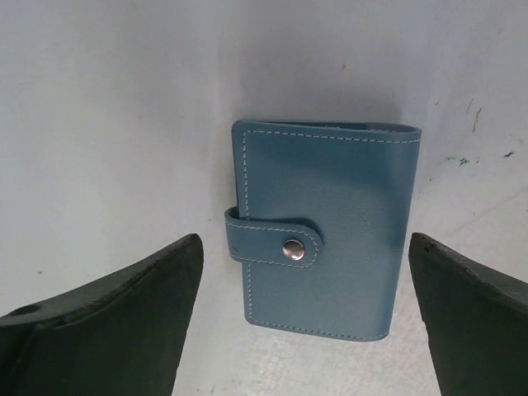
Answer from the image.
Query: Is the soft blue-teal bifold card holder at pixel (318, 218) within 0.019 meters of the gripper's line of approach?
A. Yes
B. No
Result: A.
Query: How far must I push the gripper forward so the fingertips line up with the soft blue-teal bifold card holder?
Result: 0.007 meters
